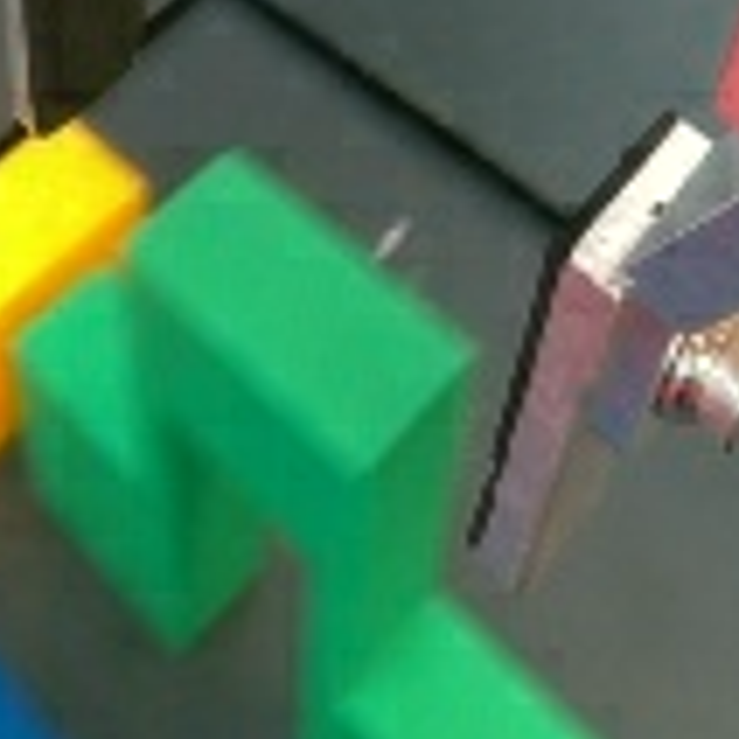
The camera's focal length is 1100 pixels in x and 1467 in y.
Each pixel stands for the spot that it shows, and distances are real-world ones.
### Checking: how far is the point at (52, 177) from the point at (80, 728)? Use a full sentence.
distance from the point at (52, 177) to the point at (80, 728) is roughly 12.0 cm

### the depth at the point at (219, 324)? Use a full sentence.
The point at (219, 324) has a depth from the camera of 19.5 cm.

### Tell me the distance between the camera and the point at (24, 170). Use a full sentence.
The z-distance from the camera to the point at (24, 170) is 30.7 cm.

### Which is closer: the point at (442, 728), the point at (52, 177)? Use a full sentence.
The point at (442, 728) and the point at (52, 177) differ in depth, and the closer of them is the point at (442, 728).

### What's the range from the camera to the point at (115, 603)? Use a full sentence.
The estimated depth of the point at (115, 603) from the camera is 27.8 cm.

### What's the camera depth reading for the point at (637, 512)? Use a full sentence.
From the viewpoint of this photo, the point at (637, 512) is 30.9 cm away.

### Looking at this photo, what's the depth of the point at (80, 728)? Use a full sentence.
Looking through the camera, the point at (80, 728) is about 25.8 cm away.

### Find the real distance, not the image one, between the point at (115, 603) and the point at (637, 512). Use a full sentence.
A string stretched from the point at (115, 603) to the point at (637, 512) would measure 14.3 cm.

